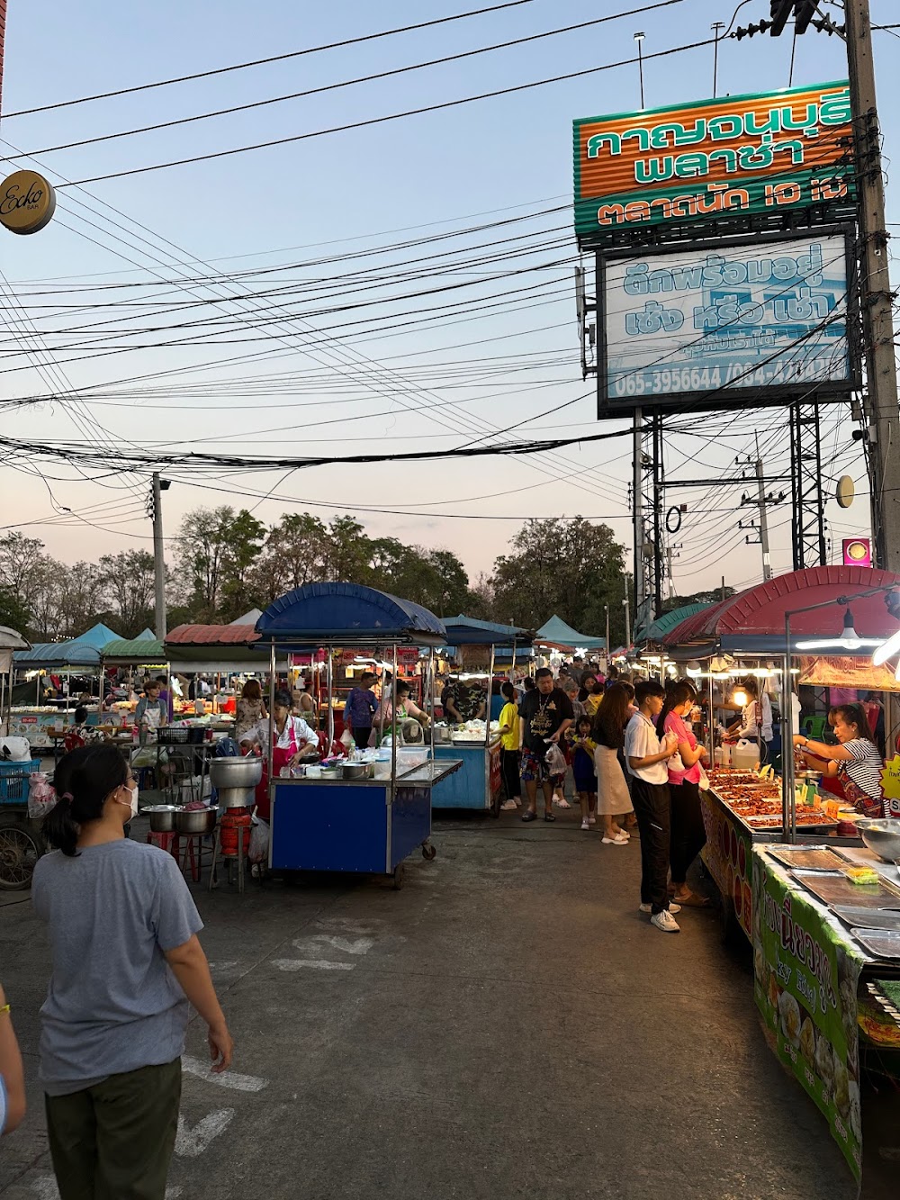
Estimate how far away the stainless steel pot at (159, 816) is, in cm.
788.7
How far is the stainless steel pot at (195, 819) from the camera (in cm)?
788.7
